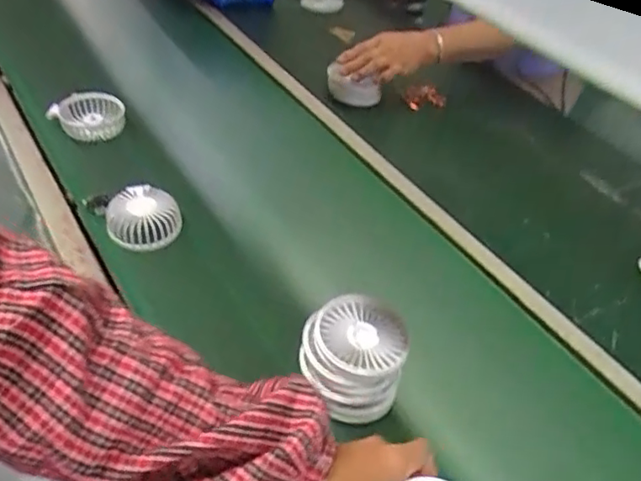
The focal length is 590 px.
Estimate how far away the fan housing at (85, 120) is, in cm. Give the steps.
Endpoints: (45, 117), (126, 117)
True span ≈ 12.4 cm
Apparent span = 126 − 45 = 81 px
Distance from the camera = focal length × true span ÷ apparent span = 590 × 12.4 ÷ 81 = 90.3 cm
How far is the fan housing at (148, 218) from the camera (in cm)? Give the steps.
Endpoints: (105, 217), (182, 217)
True span ≈ 9.9 cm
Apparent span = 182 − 105 = 77 px
Distance from the camera = focal length × true span ÷ apparent span = 590 × 9.9 ÷ 77 = 75.9 cm
